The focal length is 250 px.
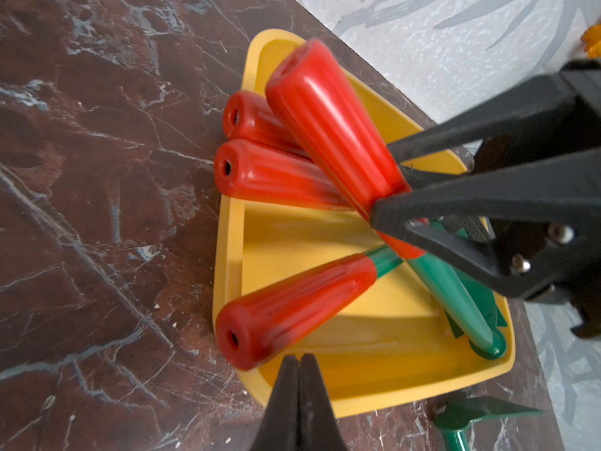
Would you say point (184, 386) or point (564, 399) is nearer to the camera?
point (184, 386)

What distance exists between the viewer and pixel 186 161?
0.643 ft

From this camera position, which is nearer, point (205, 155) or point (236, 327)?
point (236, 327)

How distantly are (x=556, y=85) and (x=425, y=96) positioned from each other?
51.3 centimetres

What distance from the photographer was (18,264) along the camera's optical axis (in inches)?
5.06

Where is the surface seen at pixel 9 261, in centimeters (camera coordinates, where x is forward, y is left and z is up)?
(12.7, 14.7, -1.7)

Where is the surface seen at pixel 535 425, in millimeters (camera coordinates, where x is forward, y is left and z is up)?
(433, -403, -320)

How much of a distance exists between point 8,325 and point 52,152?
0.090 metres

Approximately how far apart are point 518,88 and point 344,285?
113mm

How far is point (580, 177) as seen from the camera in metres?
0.079

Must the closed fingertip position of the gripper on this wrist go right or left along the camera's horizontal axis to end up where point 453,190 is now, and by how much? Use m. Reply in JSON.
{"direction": "right", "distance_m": 0.057}

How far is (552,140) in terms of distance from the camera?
0.106 metres

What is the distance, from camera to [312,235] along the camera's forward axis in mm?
246

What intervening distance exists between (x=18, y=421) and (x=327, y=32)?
18.74 inches

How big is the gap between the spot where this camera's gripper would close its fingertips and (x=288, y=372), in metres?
0.014

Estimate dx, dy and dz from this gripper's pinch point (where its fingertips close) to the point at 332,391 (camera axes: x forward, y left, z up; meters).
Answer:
(0.054, -0.019, -0.041)

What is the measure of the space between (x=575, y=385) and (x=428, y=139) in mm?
768

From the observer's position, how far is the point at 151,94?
0.194 m

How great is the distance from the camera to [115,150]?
0.169m

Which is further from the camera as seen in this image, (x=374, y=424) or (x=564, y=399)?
(x=564, y=399)

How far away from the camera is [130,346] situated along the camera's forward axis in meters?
0.146

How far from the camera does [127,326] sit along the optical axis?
148 millimetres

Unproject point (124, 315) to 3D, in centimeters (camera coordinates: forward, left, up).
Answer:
(14.8, 10.3, -4.9)

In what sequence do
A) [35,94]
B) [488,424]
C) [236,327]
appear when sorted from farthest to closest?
[488,424]
[35,94]
[236,327]

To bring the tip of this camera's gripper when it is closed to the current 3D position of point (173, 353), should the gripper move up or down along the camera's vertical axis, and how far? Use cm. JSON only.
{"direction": "down", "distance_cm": 2.4}

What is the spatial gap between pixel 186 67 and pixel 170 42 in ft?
0.076

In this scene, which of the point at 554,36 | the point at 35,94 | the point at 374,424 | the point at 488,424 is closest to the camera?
the point at 35,94
